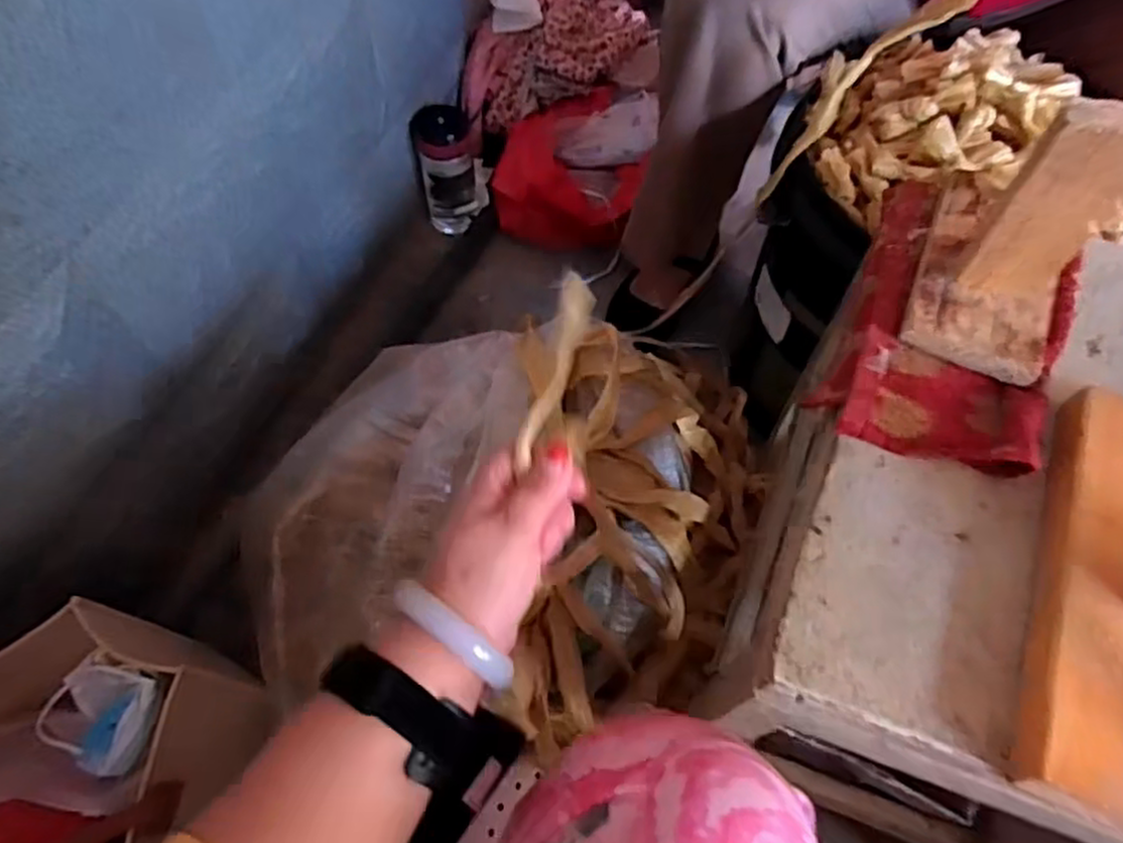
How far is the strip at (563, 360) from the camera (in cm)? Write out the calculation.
Endpoints: (573, 271), (560, 446)
Physical size ~ 9.3 cm
Size in pixels = sqrt((573 - 560)**2 + (446 - 271)**2) = 175 px
Focal length ~ 750 px
Distance from the camera = focal length * physical size / size in pixels = 750 * 9.3 / 175 = 39.9 cm
